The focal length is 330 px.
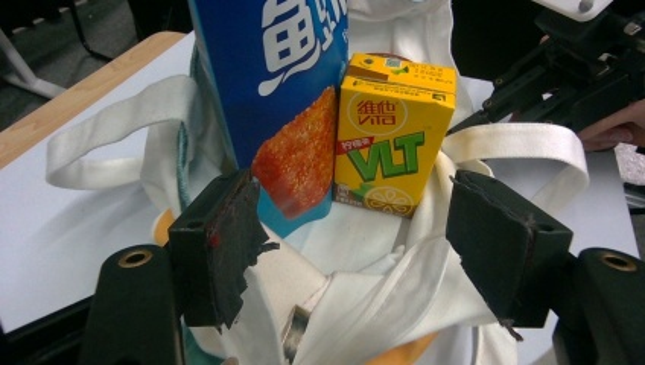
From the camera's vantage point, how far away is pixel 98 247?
23.8 centimetres

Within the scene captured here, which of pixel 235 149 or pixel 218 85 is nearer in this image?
pixel 218 85

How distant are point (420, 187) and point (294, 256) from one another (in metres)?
0.104

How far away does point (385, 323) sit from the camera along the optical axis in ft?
0.460

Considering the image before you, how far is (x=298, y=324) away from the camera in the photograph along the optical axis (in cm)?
15.3

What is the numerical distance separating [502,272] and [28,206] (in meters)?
0.331

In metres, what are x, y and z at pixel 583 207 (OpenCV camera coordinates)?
(0.214, 0.020, 0.269)

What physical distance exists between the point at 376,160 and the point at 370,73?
0.183 ft

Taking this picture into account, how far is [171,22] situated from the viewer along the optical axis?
1.259m

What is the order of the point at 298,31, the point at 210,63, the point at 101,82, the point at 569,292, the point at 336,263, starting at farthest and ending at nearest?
1. the point at 101,82
2. the point at 336,263
3. the point at 298,31
4. the point at 210,63
5. the point at 569,292

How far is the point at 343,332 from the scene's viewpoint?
0.149 meters

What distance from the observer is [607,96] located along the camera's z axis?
0.212 meters

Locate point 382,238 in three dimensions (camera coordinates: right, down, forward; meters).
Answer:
(0.044, 0.041, 0.245)

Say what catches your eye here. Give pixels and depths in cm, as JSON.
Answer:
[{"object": "snack bag", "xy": [259, 75], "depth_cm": 13.7}]

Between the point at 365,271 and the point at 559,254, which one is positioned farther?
the point at 365,271

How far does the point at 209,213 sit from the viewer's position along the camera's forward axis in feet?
0.245

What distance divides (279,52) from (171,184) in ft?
0.283

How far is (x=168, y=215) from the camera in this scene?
190 millimetres
